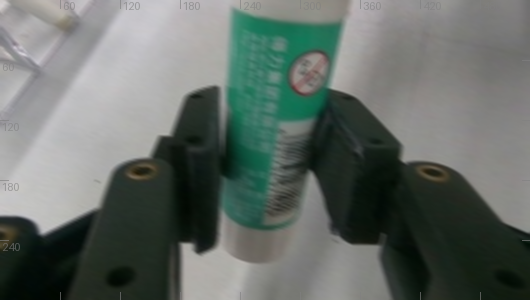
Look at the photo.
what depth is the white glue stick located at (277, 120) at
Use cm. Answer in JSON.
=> {"value_cm": 8.5}
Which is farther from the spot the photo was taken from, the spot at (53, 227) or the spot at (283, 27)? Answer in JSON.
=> {"value": "spot at (53, 227)"}
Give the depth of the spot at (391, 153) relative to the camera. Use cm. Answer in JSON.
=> {"value_cm": 7.3}
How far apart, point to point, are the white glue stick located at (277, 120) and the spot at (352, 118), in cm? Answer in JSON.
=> {"value_cm": 1.7}
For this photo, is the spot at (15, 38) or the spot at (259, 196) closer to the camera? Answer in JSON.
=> {"value": "spot at (259, 196)"}
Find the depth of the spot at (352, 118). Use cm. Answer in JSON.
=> {"value_cm": 8.3}
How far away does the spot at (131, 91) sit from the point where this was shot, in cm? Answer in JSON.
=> {"value_cm": 19.1}
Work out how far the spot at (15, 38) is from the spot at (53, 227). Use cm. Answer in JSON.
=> {"value_cm": 10.4}
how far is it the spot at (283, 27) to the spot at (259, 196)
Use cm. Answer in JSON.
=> {"value_cm": 4.2}
